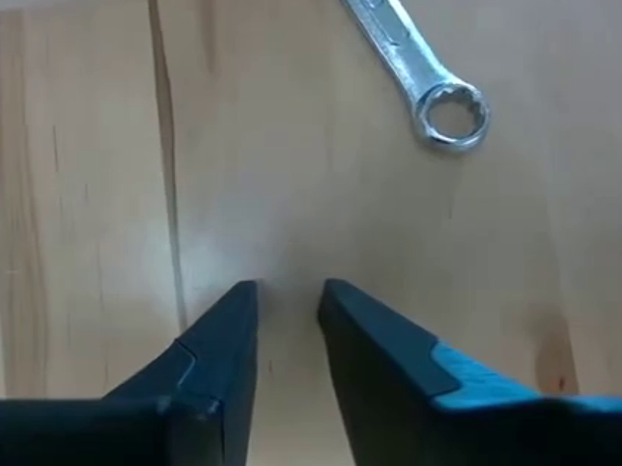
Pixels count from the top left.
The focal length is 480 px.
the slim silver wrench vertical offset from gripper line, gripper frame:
up by 4.6 centimeters
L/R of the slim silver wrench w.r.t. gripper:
right
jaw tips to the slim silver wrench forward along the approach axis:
2.1 centimeters
